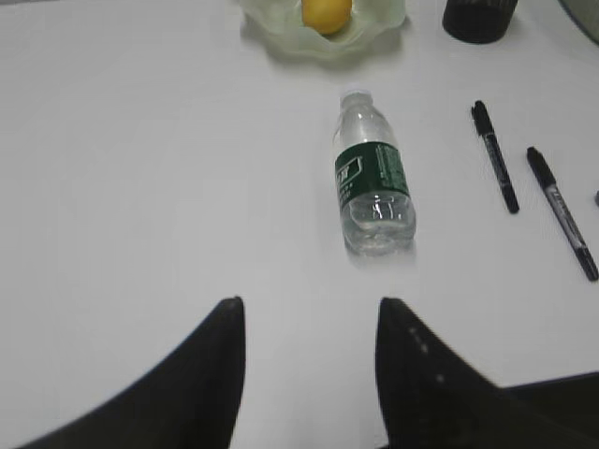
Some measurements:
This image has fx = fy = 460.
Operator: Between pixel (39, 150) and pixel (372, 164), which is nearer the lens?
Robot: Pixel (372, 164) is closest.
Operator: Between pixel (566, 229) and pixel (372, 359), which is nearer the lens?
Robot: Pixel (372, 359) is closest.
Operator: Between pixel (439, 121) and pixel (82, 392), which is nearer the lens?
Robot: Pixel (82, 392) is closest.
